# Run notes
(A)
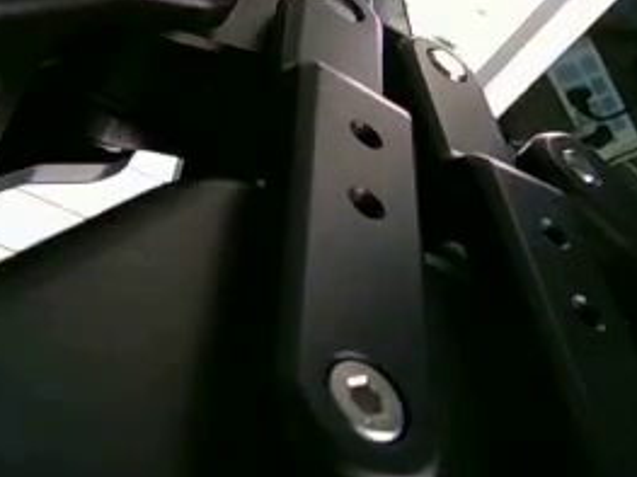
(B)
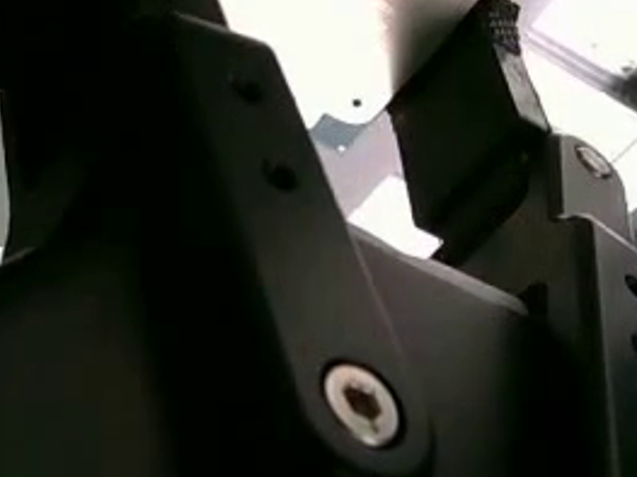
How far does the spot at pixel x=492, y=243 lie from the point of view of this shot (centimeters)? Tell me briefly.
Close to 13.0 cm.
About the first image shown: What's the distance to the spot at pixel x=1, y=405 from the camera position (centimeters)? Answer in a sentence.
It's roughly 6.5 cm from the lens.
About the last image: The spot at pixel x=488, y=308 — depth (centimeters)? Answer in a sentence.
I'd estimate 10.1 cm.
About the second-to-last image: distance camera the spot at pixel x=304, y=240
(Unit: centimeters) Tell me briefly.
8.3 cm, roughly.
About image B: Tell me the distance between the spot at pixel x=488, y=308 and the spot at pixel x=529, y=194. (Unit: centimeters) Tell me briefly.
Roughly 3.3 cm.
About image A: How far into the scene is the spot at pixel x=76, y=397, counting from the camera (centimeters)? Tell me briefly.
Somewhere near 6.8 cm.
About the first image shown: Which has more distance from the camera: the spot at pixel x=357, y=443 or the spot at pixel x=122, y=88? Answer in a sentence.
The spot at pixel x=122, y=88 sits farther back.
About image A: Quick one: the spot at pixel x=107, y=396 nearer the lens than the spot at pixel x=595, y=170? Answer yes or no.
Yes
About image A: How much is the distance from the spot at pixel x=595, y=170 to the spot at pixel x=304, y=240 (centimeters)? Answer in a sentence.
It comes to 6.1 cm.
